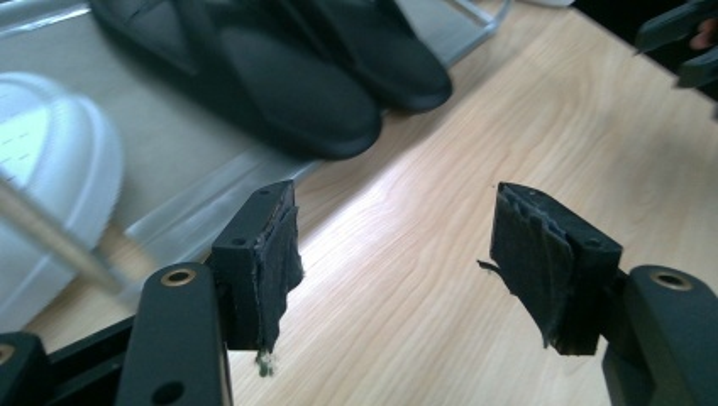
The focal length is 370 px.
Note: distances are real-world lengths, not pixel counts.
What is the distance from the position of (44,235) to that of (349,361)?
0.171 meters

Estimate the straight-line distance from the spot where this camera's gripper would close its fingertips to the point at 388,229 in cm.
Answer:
16.7

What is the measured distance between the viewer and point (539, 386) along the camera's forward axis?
24.5cm

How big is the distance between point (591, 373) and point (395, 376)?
147 millimetres

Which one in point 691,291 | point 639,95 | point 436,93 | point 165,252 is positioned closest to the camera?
point 691,291

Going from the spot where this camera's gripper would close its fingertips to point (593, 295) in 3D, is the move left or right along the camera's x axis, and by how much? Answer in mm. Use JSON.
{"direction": "right", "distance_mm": 37}

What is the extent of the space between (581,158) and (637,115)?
13.6 centimetres

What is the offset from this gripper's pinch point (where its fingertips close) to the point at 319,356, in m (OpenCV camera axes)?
(-0.034, 0.091, 0.111)

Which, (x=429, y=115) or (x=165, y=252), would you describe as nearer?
(x=165, y=252)

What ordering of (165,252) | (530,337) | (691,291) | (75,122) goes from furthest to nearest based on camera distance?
(530,337) → (165,252) → (75,122) → (691,291)

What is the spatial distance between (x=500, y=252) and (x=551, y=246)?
2.3cm

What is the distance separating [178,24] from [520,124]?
322 mm

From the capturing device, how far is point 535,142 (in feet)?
1.202

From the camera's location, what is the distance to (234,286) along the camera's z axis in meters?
0.074

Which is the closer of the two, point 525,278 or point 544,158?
point 525,278

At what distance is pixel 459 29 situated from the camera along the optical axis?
42.6 cm

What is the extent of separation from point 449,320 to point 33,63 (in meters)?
0.357

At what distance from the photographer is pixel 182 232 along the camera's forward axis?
0.233 meters

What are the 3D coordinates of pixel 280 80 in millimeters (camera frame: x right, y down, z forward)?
(-60, -93, 277)

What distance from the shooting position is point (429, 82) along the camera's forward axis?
1.031 ft

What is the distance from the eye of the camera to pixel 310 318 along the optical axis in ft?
0.761

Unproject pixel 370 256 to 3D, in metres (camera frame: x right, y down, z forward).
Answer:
(0.008, 0.038, 0.263)

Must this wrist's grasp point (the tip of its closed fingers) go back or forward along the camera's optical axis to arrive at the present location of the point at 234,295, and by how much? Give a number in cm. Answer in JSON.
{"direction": "back", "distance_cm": 3.7}

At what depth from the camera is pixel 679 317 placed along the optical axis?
57 mm

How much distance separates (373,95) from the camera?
303 mm

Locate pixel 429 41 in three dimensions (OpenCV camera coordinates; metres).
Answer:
(0.076, -0.176, 0.399)
